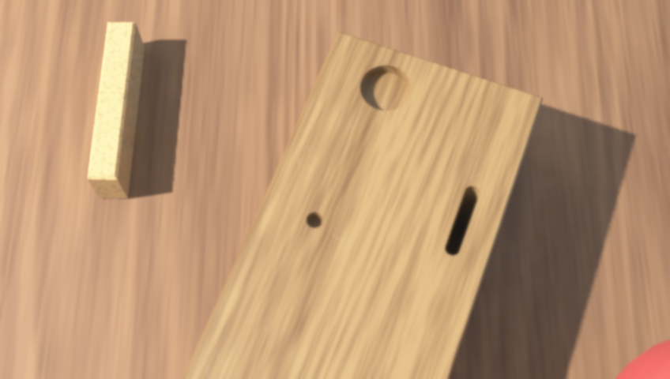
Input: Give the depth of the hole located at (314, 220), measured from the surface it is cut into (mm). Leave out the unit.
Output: 4
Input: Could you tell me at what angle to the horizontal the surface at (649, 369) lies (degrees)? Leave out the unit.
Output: 63
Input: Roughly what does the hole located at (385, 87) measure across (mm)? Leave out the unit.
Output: 14
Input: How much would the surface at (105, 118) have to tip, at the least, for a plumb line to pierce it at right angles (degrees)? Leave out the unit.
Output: 0
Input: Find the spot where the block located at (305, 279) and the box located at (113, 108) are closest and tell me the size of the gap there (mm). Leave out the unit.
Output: 46
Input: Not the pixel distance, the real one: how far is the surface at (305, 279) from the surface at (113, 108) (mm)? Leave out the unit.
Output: 85
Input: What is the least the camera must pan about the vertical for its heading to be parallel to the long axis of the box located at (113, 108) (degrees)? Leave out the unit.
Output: 2
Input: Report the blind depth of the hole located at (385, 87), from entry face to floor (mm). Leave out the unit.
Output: 4
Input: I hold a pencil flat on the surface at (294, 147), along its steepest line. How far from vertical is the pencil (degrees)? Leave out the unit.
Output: 90
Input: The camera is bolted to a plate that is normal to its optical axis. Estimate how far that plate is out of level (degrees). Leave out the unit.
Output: 23
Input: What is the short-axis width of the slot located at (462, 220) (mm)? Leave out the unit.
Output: 4
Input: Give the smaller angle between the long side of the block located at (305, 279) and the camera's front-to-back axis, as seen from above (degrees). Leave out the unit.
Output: 22
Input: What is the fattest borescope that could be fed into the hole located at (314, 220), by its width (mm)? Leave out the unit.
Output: 4
